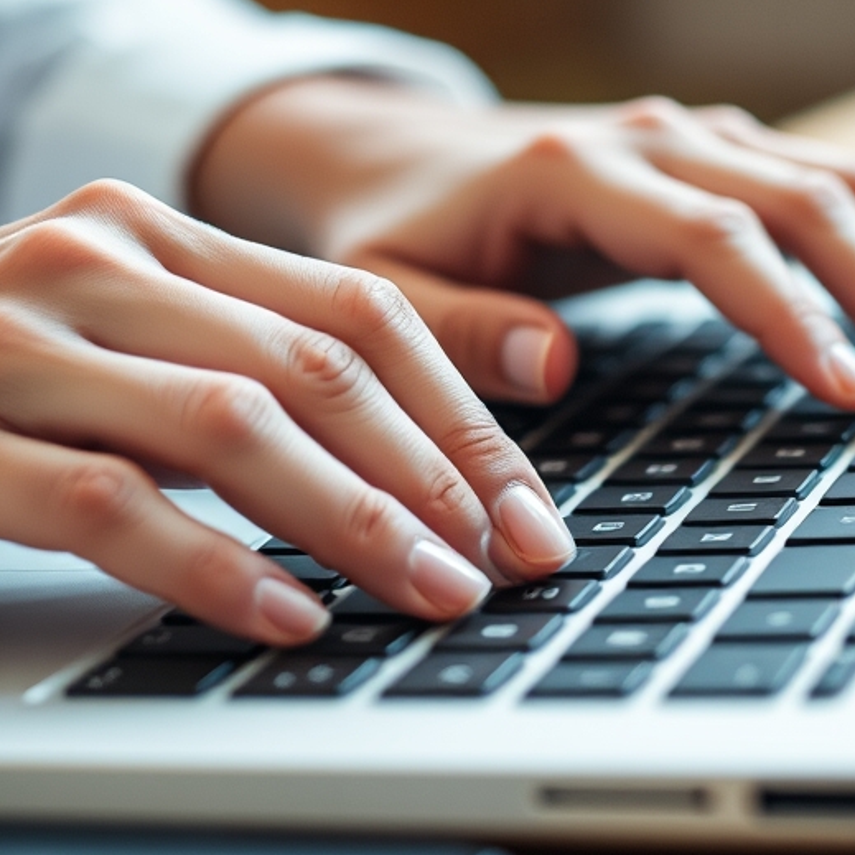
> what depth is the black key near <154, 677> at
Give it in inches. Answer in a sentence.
Seen from the camera, the black key near <154, 677> lies at a depth of 19.5 in.
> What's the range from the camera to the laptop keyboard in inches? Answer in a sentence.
Seen from the camera, the laptop keyboard lies at a depth of 21.2 in.
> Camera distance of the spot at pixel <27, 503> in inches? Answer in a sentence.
Measured from the camera, the spot at pixel <27, 503> is 20.5 in away.
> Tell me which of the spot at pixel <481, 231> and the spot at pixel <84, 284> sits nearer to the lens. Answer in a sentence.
Between the spot at pixel <481, 231> and the spot at pixel <84, 284>, the one more in the foreground is the spot at pixel <84, 284>.
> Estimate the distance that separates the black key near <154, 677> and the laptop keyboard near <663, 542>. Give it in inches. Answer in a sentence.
The laptop keyboard near <663, 542> lies at a distance from the black key near <154, 677> of about 3.9 in.
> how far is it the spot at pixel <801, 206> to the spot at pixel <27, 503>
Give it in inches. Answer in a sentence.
The 3D distance between the spot at pixel <801, 206> and the spot at pixel <27, 503> comes to 8.9 in.
